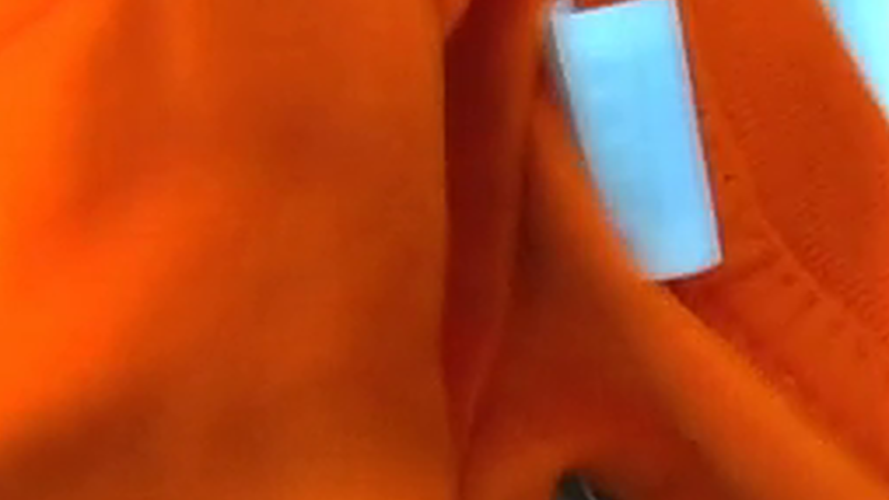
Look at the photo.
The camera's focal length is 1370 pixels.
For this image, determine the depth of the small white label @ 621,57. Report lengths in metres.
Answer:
0.134
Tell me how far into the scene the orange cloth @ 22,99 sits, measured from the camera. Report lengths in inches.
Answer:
5.5
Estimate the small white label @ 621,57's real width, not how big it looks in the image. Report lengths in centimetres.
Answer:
1.1
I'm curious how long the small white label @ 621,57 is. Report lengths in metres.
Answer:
0.027
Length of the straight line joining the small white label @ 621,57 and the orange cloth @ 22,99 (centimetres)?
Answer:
6.0
